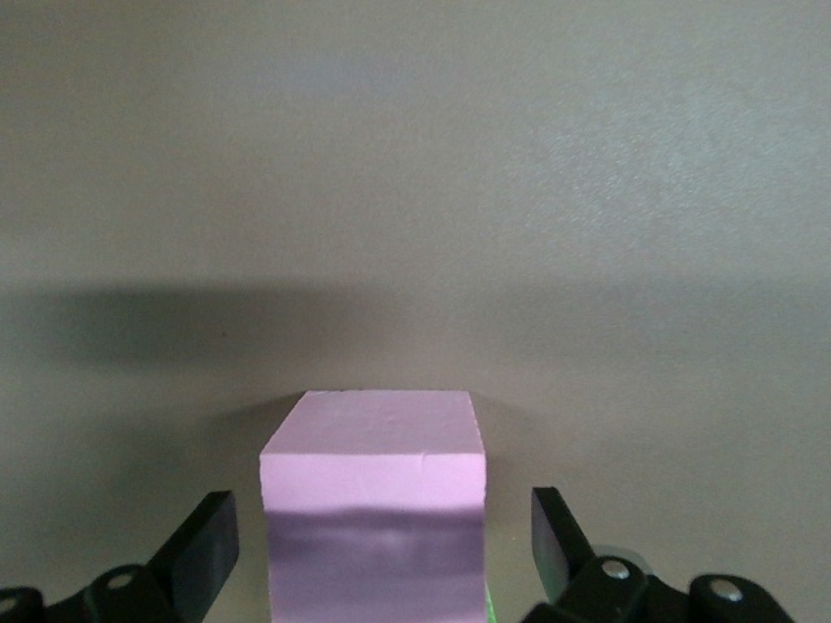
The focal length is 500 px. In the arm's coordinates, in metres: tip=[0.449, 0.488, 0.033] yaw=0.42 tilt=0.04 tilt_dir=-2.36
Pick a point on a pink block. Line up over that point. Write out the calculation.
Pink block: pixel (374, 500)
Going straight down, the gripper lands at: (385, 496)
Gap right in the picture ≈ 0.000 m
Gap up in the picture ≈ 0.013 m
Picture right, in the arm's axes = (cos(yaw), sin(yaw)) = (cos(0.42), sin(0.42)) = (0.913, 0.408)
Picture up, in the arm's axes = (-sin(yaw), cos(yaw)) = (-0.408, 0.913)
Move = gap right · picture right + gap up · picture up = 0.000 · (0.913, 0.408) + 0.013 · (-0.408, 0.913) = (-0.005, 0.012) m
New position = tip + move = (0.449, 0.488) + (-0.005, 0.012) = (0.444, 0.500) m
Length of the move = √((-0.005)² + 0.012²) = 0.013 m
Lined up before the move (within 0.02 m)? 0.013 < 0.02, so yes
